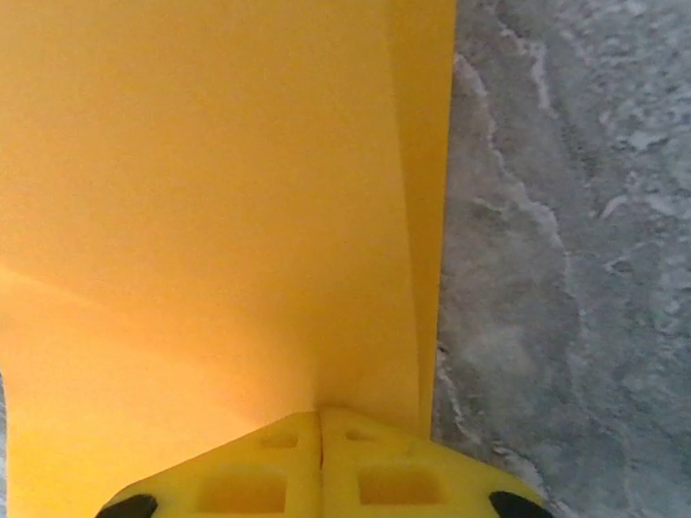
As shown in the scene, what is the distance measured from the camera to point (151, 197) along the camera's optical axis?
8.7cm

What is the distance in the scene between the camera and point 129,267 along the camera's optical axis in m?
0.094

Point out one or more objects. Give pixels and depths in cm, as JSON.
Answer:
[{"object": "sheet", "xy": [181, 142], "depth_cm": 8.2}]

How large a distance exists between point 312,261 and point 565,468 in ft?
0.161

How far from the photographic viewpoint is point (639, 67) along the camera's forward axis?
6.2cm

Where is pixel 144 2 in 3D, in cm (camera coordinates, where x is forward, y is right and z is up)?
(7.5, -3.0, 3.8)

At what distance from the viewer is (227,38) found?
0.073 metres

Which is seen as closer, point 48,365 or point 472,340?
point 472,340

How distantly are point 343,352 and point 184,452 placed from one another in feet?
0.145

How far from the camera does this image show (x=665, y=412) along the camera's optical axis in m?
0.074

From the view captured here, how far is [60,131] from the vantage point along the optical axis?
0.088m

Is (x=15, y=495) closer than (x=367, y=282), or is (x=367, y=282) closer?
(x=367, y=282)

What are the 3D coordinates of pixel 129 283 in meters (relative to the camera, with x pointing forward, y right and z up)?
(0.095, -0.039, -0.004)

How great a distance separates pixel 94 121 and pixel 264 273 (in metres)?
0.038

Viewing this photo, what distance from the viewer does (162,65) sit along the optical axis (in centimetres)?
7.8

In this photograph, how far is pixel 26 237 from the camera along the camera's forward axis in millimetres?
100

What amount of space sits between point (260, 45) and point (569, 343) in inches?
2.35

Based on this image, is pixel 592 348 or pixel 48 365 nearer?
pixel 592 348
